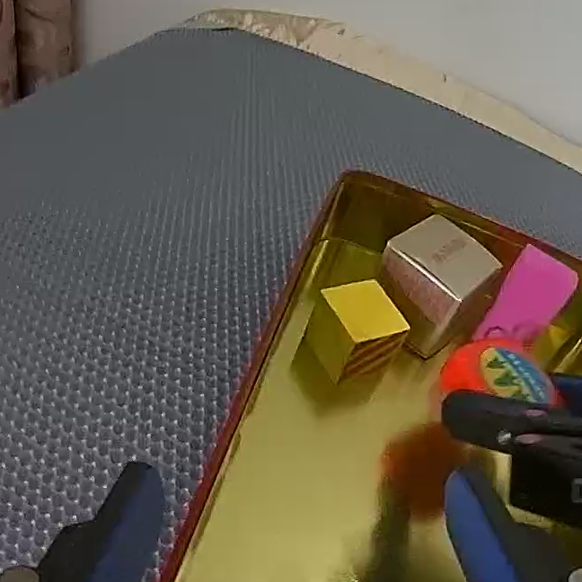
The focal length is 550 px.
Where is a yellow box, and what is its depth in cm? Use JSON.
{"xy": [358, 329], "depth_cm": 23.4}
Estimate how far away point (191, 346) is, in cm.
25.8
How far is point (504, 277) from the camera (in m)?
0.280
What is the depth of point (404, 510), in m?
0.220
